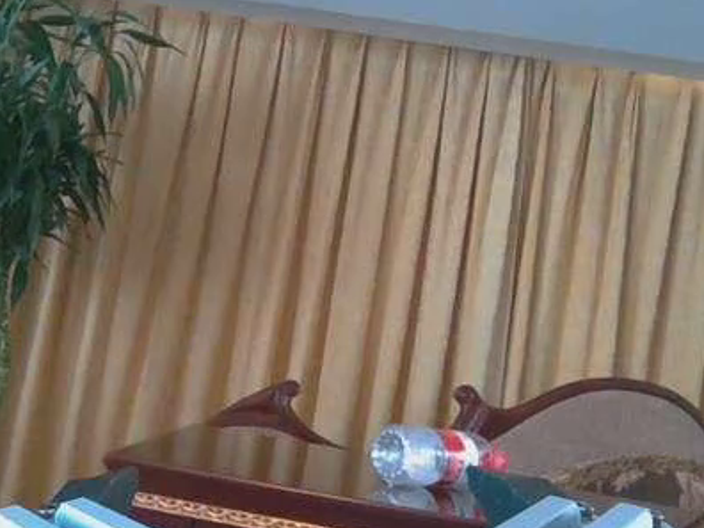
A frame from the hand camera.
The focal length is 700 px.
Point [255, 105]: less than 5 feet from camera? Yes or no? No.
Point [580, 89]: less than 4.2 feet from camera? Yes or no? No.
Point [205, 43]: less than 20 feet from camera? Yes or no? Yes.
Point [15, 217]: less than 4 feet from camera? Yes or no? No.
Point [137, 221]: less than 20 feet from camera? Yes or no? Yes.
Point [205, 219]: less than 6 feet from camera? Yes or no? No.
